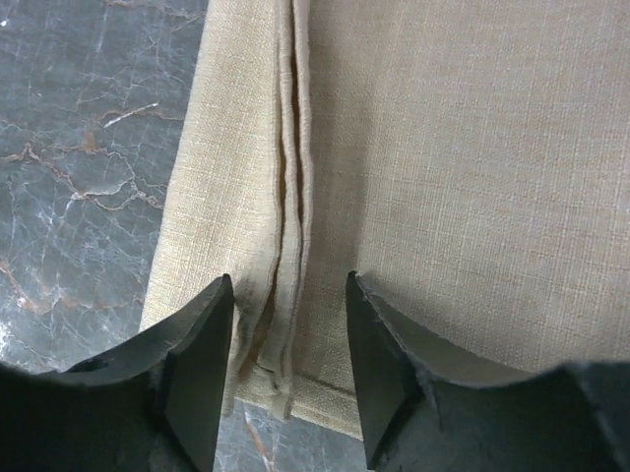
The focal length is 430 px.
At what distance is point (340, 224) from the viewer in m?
0.151

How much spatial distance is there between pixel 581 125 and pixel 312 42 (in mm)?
93

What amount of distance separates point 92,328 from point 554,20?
224 millimetres

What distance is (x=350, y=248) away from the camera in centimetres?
15.0

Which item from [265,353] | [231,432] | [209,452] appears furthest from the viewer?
[231,432]

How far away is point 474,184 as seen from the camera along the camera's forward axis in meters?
0.139

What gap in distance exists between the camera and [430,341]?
0.297 feet

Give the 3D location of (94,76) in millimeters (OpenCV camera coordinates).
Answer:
(-112, -81, 209)

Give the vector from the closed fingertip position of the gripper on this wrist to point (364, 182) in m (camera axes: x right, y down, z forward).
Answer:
(0.026, -0.036, 0.000)

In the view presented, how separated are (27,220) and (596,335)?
0.841 feet

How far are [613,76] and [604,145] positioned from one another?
0.021 meters

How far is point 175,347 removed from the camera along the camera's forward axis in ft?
0.273

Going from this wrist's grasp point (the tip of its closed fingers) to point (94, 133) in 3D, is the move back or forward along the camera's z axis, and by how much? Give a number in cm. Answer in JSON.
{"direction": "forward", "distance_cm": 5.7}

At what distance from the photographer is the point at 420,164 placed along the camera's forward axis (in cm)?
14.4

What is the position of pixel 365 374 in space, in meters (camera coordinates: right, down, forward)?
(0.013, 0.036, 0.112)

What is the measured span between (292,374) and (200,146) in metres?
0.092

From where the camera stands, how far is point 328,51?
15.5 centimetres

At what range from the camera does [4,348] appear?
0.219 metres

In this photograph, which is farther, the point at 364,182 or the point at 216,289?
the point at 364,182

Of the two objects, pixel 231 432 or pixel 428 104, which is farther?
pixel 231 432

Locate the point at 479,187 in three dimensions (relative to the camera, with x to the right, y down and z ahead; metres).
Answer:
(0.052, -0.016, 0.138)

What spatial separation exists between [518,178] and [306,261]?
0.238ft

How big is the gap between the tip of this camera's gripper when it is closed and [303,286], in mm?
5

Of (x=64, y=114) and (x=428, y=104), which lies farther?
(x=64, y=114)

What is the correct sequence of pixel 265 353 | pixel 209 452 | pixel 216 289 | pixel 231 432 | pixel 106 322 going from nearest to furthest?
pixel 209 452, pixel 216 289, pixel 265 353, pixel 231 432, pixel 106 322

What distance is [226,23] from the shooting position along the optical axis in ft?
0.532

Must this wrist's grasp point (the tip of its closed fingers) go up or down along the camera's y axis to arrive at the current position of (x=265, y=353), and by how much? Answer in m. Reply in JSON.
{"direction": "down", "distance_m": 0.024}
